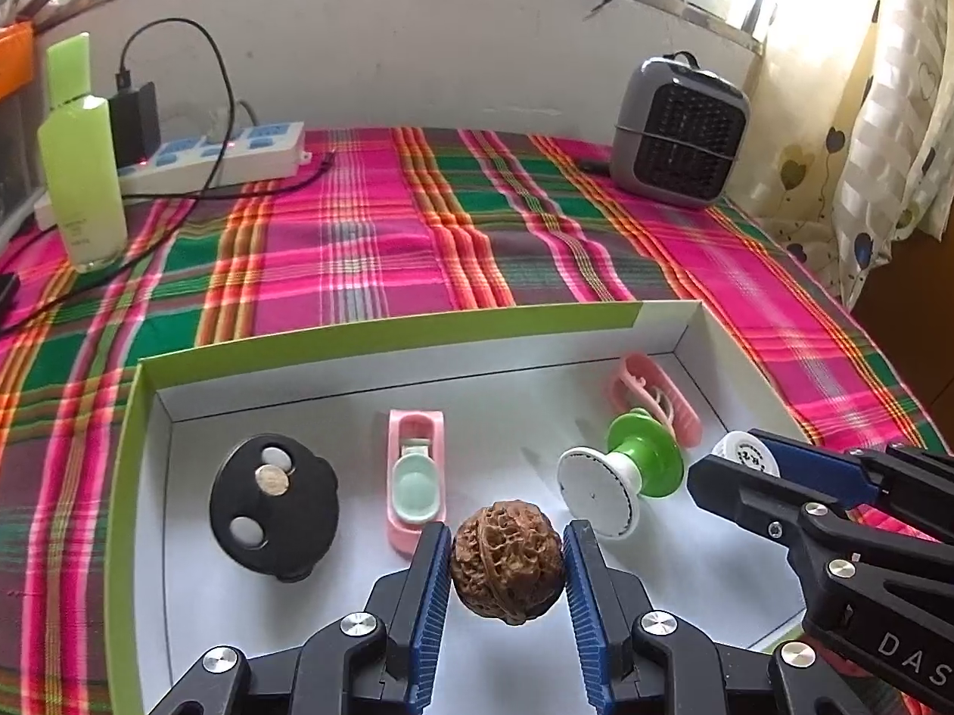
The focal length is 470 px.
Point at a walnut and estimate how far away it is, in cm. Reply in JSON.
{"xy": [507, 561], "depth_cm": 10.4}
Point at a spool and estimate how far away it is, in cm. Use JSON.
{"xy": [620, 481], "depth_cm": 13.6}
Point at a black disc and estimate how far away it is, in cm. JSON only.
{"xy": [274, 504], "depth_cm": 12.0}
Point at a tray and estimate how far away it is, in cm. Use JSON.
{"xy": [151, 387], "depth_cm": 13.1}
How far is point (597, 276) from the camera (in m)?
0.267
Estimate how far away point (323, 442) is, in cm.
16.0
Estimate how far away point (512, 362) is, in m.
0.193
